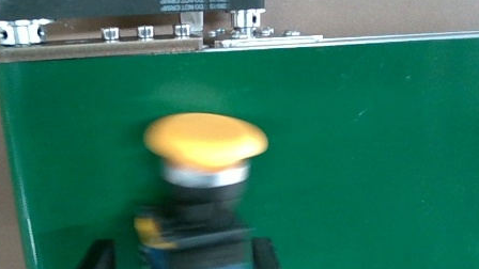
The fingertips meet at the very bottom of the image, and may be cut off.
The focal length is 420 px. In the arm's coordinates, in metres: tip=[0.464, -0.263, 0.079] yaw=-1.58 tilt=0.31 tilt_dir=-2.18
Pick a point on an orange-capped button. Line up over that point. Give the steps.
Orange-capped button: pixel (204, 141)
Going straight down, the gripper lands at: (183, 260)
Gap right in the image: about 0.011 m
Gap up in the image: about 0.047 m
Image right, in the arm's axes = (cos(yaw), sin(yaw)) = (cos(-1.58), sin(-1.58)) = (-0.009, -1.000)
Image up, in the arm's axes = (-sin(yaw), cos(yaw)) = (1.000, -0.009)
Move = gap right * image right + gap up * image up = 0.011 * (-0.009, -1.000) + 0.047 * (1.000, -0.009) = (0.047, -0.011) m
Goal = tip + move = (0.464, -0.263) + (0.047, -0.011) = (0.511, -0.274) m
Length of the move = sqrt(0.047^2 + (-0.011)^2) = 0.048 m
Lined up before the move (within 0.02 m)? 0.048 >= 0.02, so no
